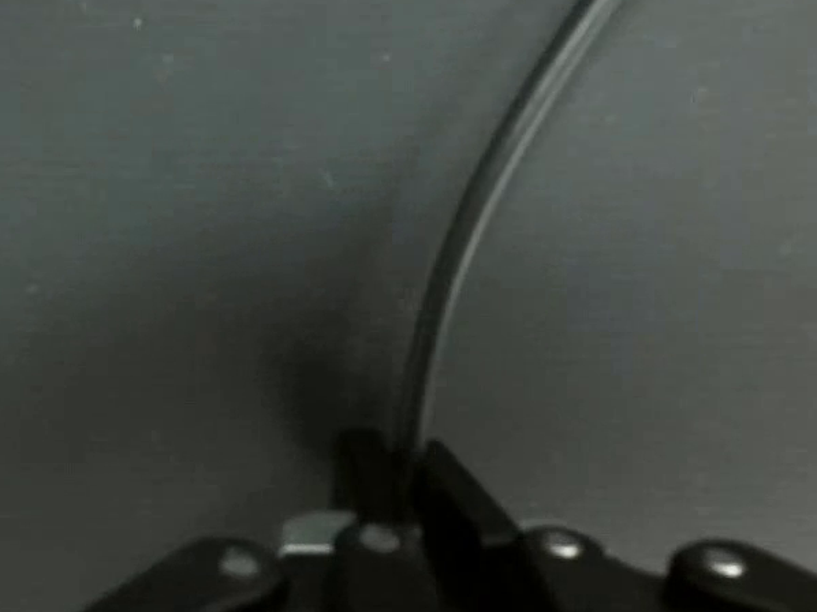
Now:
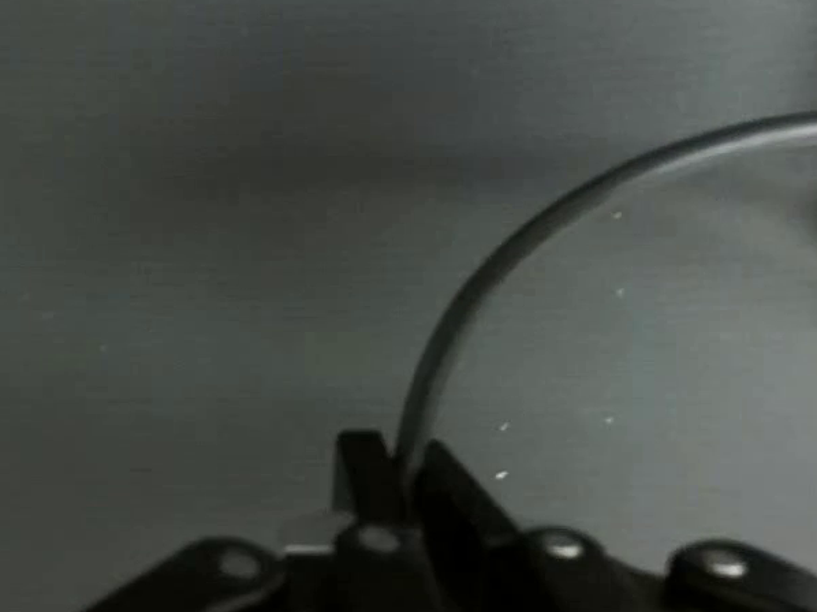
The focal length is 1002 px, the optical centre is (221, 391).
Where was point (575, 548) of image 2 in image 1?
on the gripper
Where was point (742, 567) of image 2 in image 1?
on the gripper
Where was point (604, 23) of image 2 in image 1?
out of view
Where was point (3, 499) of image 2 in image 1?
out of view
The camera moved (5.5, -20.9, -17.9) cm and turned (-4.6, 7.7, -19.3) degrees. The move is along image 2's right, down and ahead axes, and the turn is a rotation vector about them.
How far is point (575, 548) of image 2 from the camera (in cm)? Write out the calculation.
Same point in image 1: it moves with the camera, so can't triangulate
Estimated depth ≈ 12.7 cm
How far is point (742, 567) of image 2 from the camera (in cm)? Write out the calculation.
Same point in image 1: it moves with the camera, so can't triangulate
Estimated depth ≈ 12.1 cm
